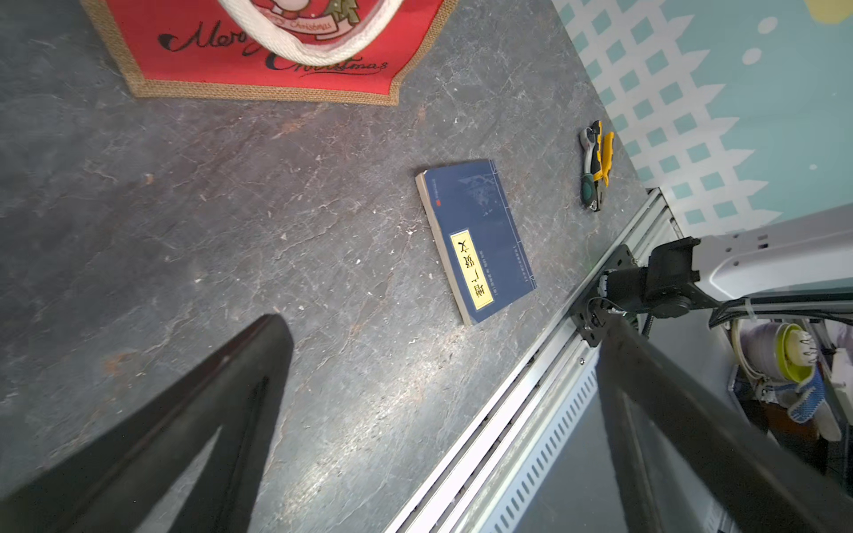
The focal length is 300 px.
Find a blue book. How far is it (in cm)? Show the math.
Location: (481, 250)
Endpoints: (452, 166), (501, 308)
Span in pixels = sqrt((501 - 452)^2 + (308 - 166)^2) = 150 px
True span: about 17.4 cm
Distance = focal length * true span / span in pixels = 300 * 17.4 / 150 = 34.8 cm
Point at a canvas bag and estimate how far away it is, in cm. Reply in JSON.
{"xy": [348, 47], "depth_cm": 22.9}
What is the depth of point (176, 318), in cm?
23.5
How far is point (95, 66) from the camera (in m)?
0.232
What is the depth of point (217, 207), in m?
0.259
